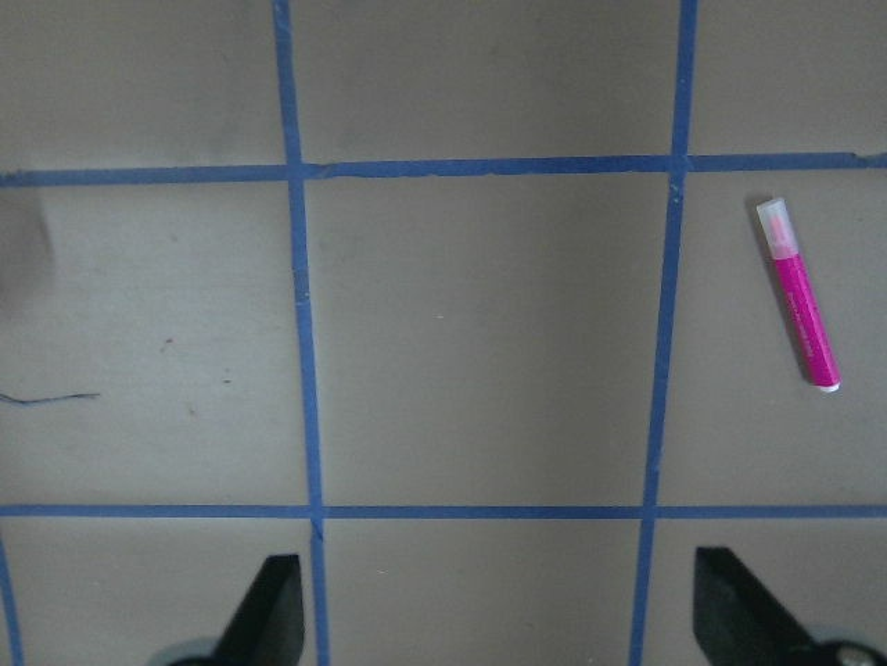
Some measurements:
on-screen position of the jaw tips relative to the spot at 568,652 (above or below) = above
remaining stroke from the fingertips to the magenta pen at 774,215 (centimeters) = 25.0
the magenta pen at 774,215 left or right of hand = right
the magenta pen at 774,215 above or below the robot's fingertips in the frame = above
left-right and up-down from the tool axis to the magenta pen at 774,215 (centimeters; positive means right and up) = 18.9, 10.3
